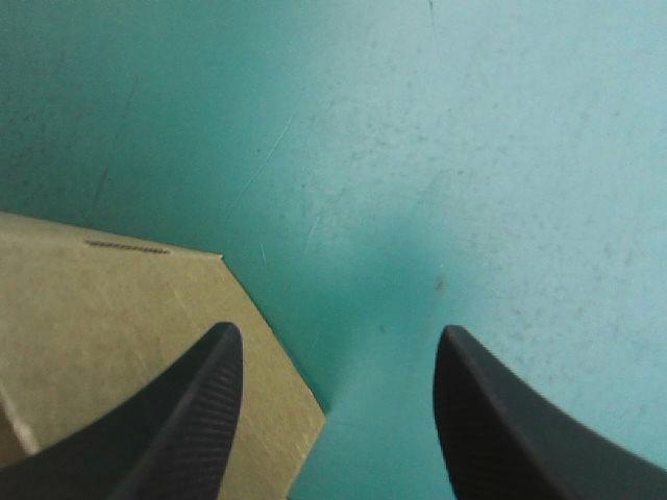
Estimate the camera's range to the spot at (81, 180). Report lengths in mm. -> 287
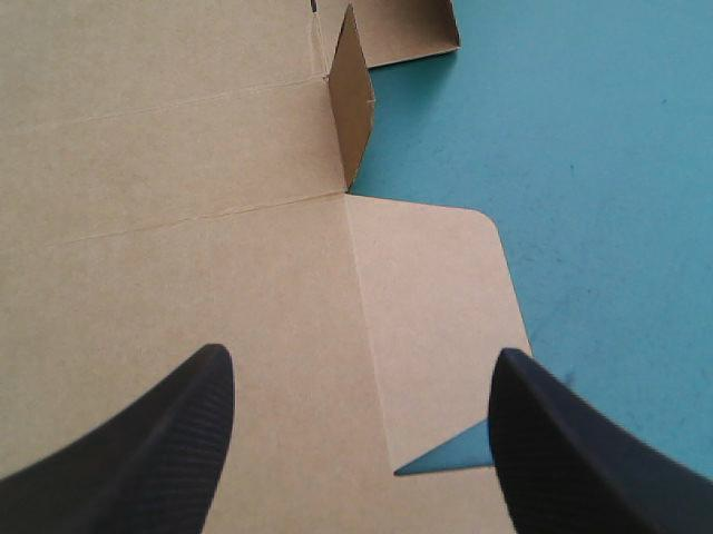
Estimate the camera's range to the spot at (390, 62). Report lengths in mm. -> 426
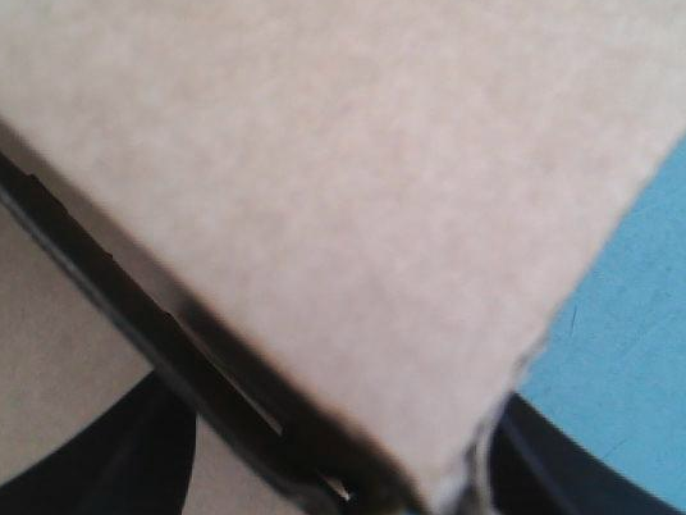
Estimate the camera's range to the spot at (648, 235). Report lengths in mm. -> 262
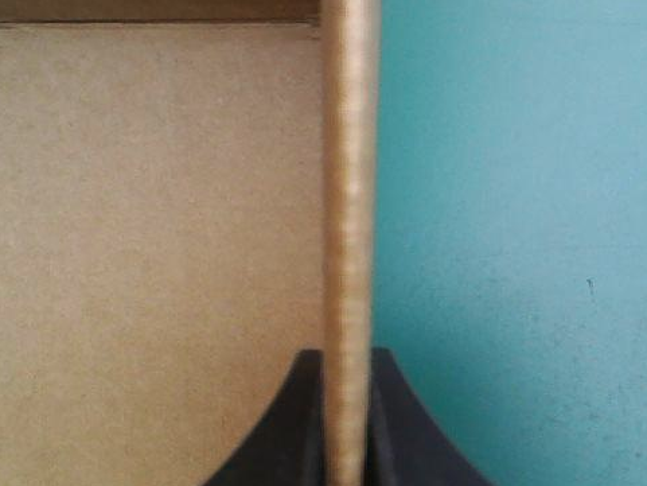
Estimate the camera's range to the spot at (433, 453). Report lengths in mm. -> 86
